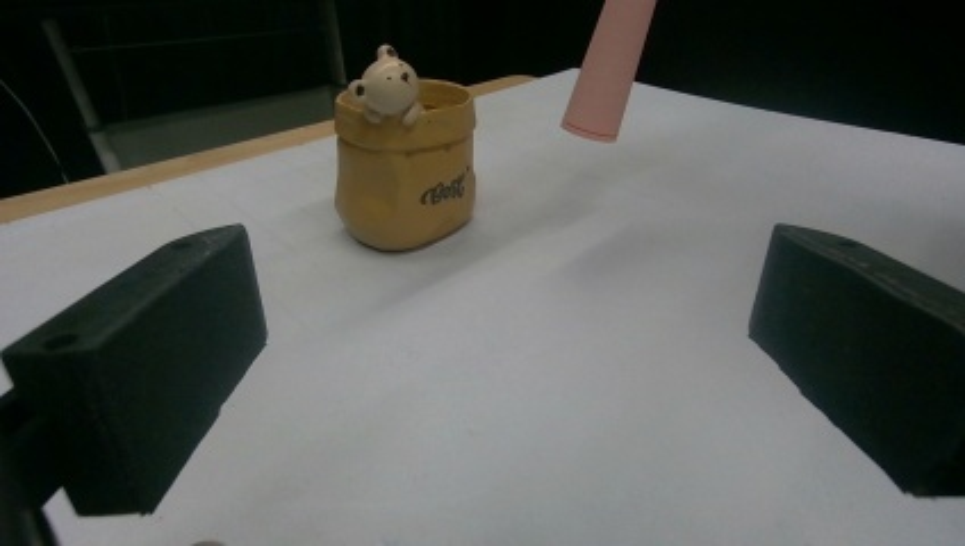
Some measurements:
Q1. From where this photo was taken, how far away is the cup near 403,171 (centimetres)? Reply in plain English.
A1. Seen from the camera, the cup near 403,171 lies at a depth of 25.7 cm.

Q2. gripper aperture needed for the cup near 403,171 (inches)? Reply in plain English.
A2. The cup near 403,171 is approximately 2.9 in in width.

